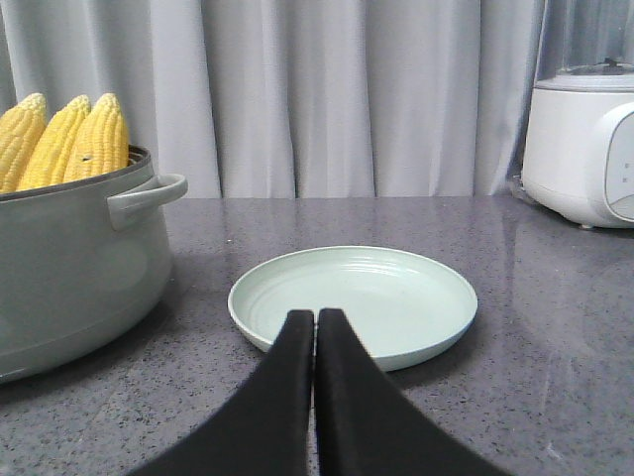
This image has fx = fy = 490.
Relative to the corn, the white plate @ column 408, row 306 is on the right in the image.
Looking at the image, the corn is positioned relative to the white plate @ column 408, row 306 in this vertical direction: up.
